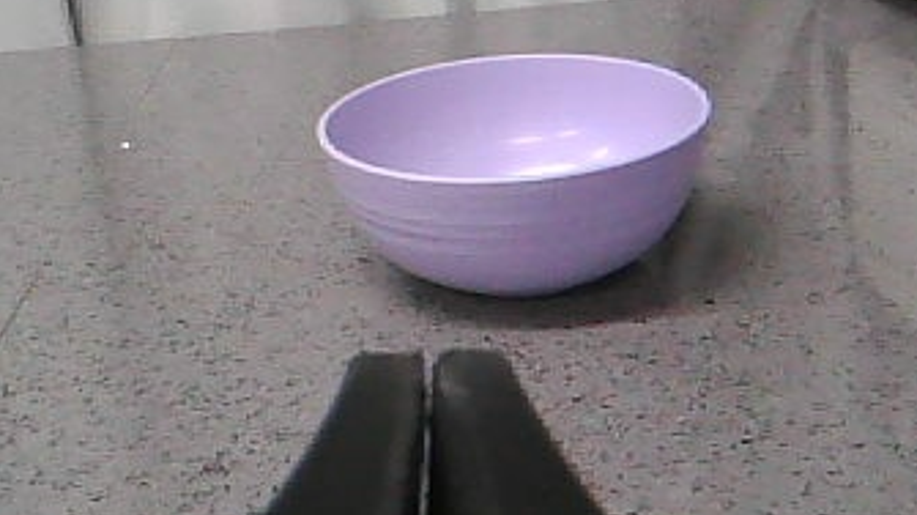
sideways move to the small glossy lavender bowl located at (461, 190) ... 1.1 cm right
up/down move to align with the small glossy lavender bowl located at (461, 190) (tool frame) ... 9.9 cm down
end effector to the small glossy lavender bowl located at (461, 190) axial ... 27.4 cm
